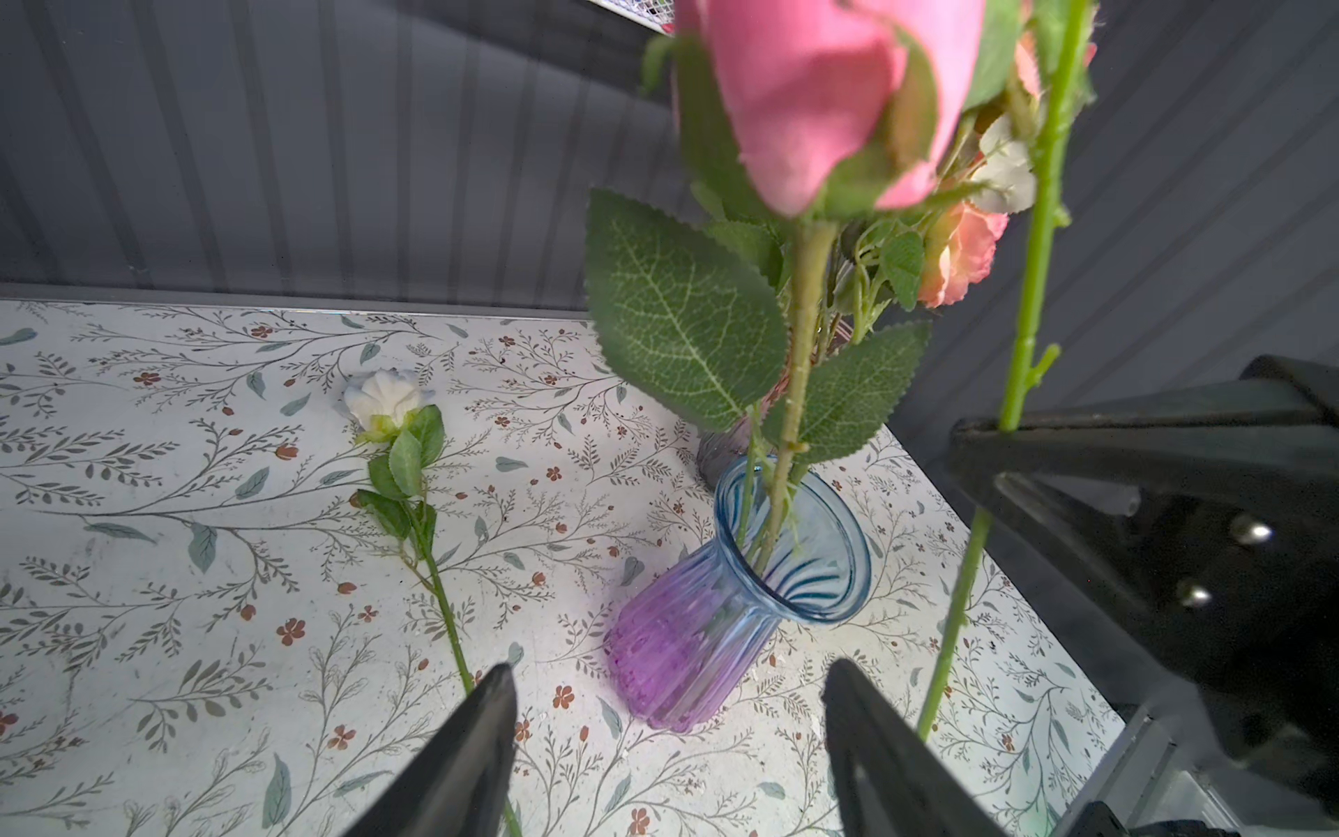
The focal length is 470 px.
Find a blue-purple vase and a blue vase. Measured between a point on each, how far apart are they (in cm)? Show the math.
Blue-purple vase: at (725, 616), depth ≈ 28.5 cm
Blue vase: at (687, 637), depth ≈ 31.1 cm
Difference in the image plane ≈ 3.2 cm
Depth difference = 31.1 - 28.5 = 2.6 cm
Total distance = sqrt(difference in the image plane^2 + depth difference^2) = sqrt(3.2^2 + 2.6^2) = 4.1 cm
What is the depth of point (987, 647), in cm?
58.1
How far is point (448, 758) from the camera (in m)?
0.069
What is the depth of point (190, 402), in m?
0.401
